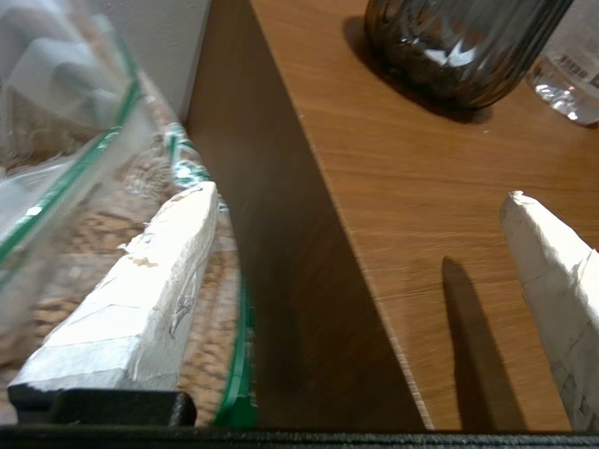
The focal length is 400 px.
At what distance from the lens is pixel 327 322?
13.7cm

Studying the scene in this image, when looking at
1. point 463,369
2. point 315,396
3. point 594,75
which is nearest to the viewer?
point 463,369

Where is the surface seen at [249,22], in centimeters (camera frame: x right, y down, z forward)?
(-2.7, -10.8, 21.8)

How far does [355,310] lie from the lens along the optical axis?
0.395 feet

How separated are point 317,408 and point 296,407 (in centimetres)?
1.9

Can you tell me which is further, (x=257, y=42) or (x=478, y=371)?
(x=257, y=42)

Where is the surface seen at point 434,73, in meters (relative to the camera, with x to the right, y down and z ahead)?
(0.072, -0.080, 0.210)

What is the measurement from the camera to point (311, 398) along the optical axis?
14.6 centimetres

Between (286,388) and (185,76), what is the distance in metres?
0.29

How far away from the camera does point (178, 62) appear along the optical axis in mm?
346

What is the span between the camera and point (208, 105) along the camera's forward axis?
0.31m

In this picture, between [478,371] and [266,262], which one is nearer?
[478,371]

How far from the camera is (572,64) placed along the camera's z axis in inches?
11.37

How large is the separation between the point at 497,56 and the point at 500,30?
0.041 feet

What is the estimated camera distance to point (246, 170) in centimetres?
22.0

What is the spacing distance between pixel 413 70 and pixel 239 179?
4.43 inches

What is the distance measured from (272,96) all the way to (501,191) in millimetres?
115

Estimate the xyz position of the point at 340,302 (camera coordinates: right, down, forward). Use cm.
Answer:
(1.3, 2.5, 12.8)

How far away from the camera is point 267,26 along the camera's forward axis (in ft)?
0.67

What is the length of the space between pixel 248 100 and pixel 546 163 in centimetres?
17.5

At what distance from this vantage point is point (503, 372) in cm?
11.0

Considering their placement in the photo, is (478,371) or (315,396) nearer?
(478,371)

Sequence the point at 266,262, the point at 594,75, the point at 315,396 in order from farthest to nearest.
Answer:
the point at 594,75 > the point at 266,262 > the point at 315,396
